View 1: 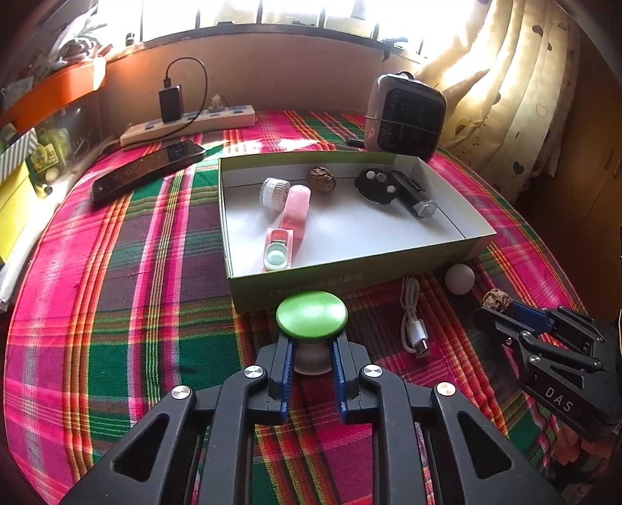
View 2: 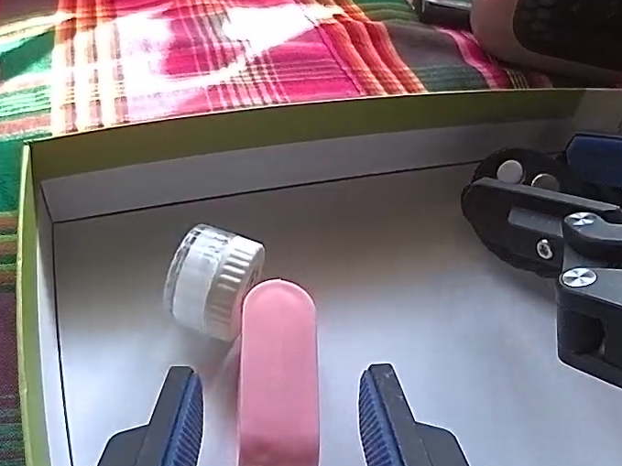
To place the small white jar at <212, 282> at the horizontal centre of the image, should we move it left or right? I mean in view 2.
right
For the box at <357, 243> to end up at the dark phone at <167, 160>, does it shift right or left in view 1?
left
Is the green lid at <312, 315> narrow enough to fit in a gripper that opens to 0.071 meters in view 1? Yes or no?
yes
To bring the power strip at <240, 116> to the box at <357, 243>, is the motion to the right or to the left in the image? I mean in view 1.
right
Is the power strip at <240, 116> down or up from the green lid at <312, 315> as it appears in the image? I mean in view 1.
up
